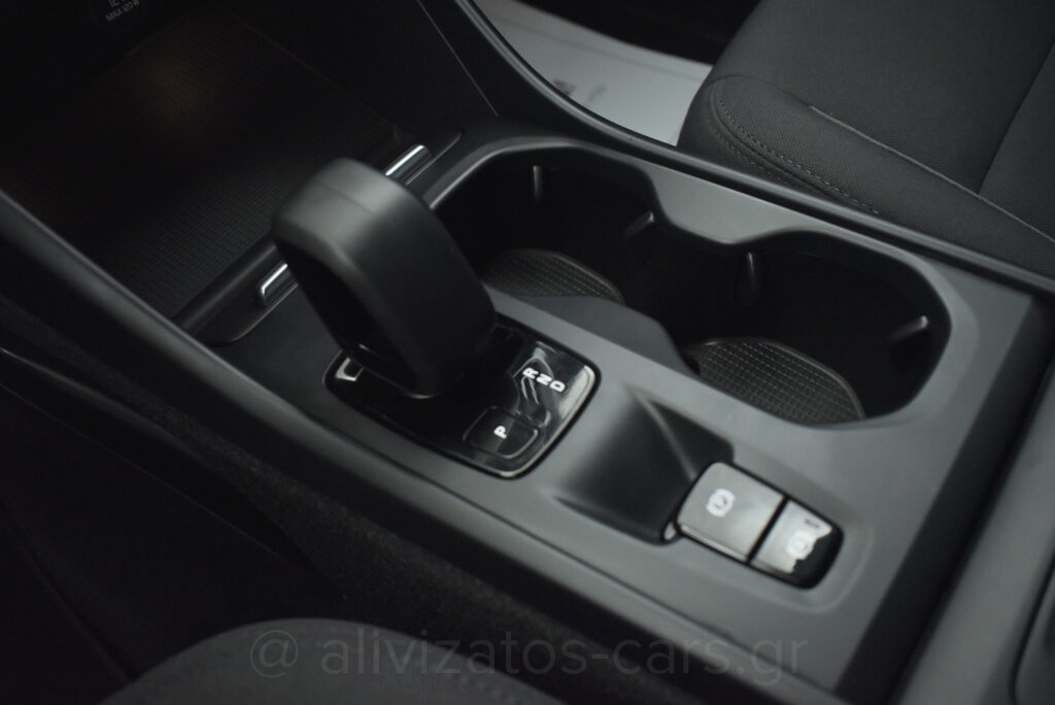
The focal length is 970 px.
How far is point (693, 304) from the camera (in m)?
0.355
